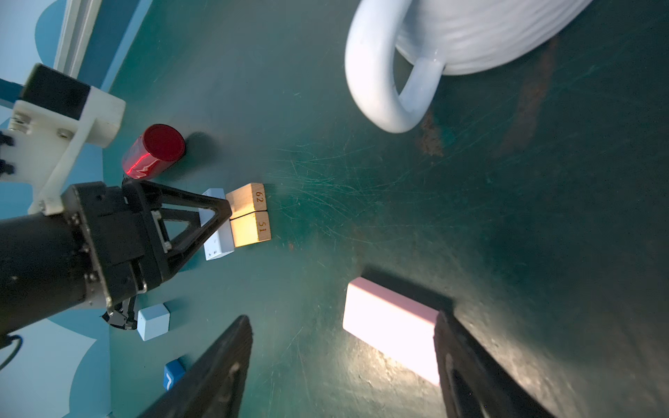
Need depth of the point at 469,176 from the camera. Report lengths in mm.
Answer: It's roughly 124 millimeters from the lens.
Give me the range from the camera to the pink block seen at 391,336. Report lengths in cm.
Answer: 13.4 centimeters.
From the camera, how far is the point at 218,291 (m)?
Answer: Depth: 0.270 meters.
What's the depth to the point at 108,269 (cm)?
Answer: Maybe 14.2 centimeters.
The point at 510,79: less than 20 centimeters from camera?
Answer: Yes
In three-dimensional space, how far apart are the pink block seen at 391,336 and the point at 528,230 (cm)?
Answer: Estimated: 8.7 centimeters.
